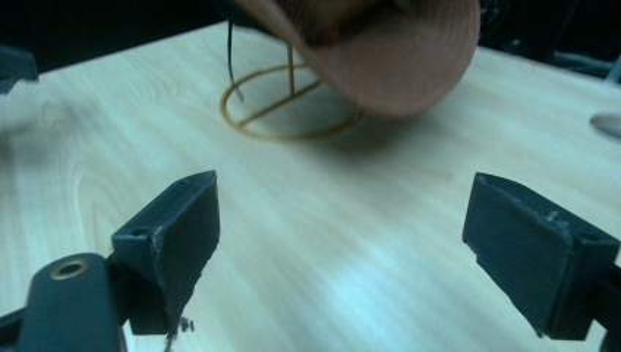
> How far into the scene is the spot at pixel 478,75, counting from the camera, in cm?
37.1 centimetres.
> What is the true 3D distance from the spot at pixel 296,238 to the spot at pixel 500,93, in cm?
28.0 centimetres.
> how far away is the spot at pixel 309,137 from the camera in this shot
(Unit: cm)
29.6 centimetres.
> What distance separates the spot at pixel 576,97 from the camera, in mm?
324 millimetres.
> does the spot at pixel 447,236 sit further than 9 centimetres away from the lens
Yes.
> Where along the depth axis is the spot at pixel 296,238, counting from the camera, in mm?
213 millimetres.
